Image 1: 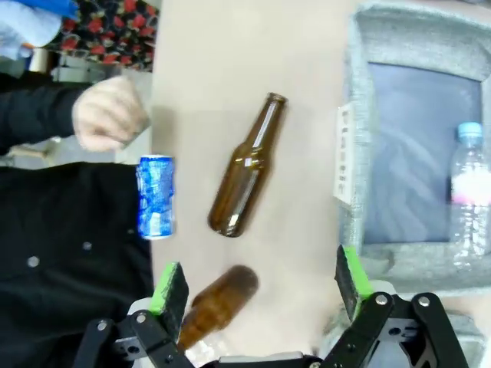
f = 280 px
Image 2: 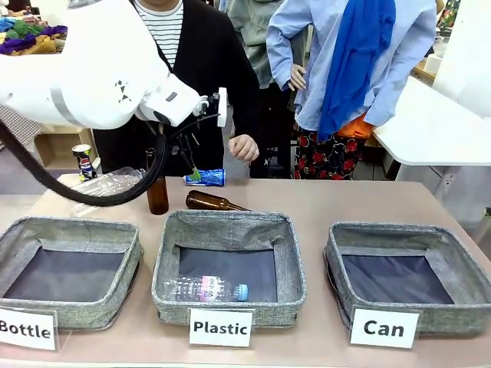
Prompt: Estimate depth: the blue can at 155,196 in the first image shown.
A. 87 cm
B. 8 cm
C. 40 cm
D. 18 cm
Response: C.

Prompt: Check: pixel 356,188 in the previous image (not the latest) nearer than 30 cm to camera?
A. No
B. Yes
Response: B.

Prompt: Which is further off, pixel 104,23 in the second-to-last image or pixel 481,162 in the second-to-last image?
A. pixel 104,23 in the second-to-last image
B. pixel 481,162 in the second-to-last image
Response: A.

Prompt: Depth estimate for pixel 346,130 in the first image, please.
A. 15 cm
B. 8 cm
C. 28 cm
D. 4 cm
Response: C.

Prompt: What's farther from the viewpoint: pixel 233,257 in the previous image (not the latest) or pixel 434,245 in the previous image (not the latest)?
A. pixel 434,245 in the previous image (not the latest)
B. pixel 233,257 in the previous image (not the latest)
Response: B.

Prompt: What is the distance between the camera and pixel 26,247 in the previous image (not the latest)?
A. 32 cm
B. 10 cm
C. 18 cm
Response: A.

